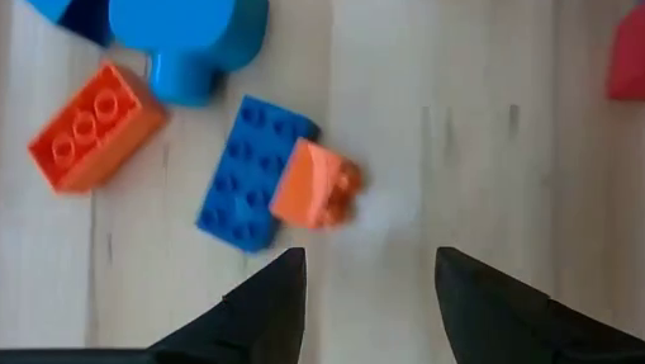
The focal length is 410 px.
Operator: Range to point column 567, row 74 in cm? A rough figure will do.
Robot: 17 centimeters.
Operator: Give the depth of point column 370, row 52 relative to the camera. Use cm. A rough figure will do.
Robot: 19 centimeters.
Operator: Give the depth of point column 399, row 348 relative to the camera. Use cm. A rough figure will do.
Robot: 18 centimeters.
Operator: What's the length of the vector from point column 268, row 166 to point column 567, row 74 in cm? A rough figure will do.
Robot: 13 centimeters.
Operator: Estimate depth: point column 268, row 166. Use cm. A rough figure will do.
Robot: 18 centimeters.
Operator: How much is the distance from point column 337, row 99 to point column 390, row 201 in cm? A rough figure will do.
Robot: 5 centimeters.
Operator: How far is it from point column 399, row 348 over to point column 370, row 52 in cm? A rough figure will do.
Robot: 13 centimeters.
Operator: At what distance from the camera does point column 347, row 322 appear in cm? A rough figure will do.
Robot: 18 centimeters.
